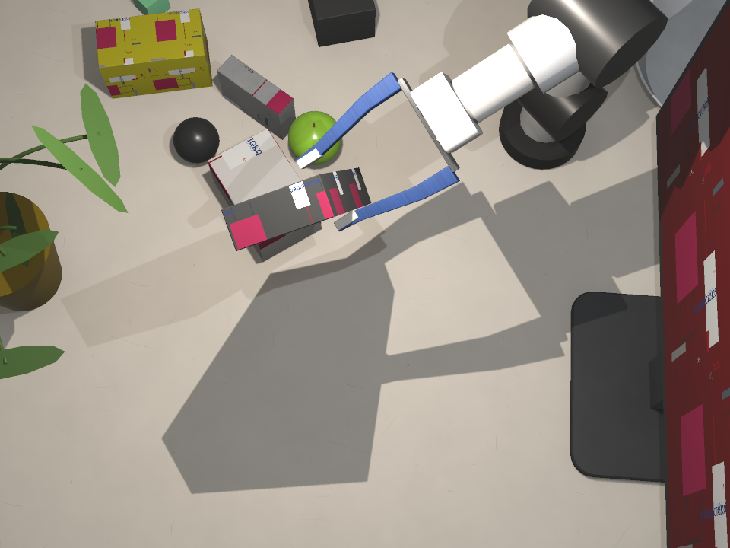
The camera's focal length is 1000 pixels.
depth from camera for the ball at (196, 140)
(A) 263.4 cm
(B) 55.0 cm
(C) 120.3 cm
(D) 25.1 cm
(C)
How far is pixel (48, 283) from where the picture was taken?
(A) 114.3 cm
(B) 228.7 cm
(A)
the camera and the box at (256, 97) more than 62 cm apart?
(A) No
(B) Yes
(B)
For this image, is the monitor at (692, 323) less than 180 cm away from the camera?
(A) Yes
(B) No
(A)
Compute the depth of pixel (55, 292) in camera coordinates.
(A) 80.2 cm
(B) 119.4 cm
(B)
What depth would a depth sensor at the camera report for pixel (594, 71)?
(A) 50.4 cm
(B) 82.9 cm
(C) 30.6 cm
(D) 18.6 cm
(B)
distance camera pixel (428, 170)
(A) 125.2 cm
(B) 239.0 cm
(A)
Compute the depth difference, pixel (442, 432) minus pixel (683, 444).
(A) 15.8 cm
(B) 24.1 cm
(A)
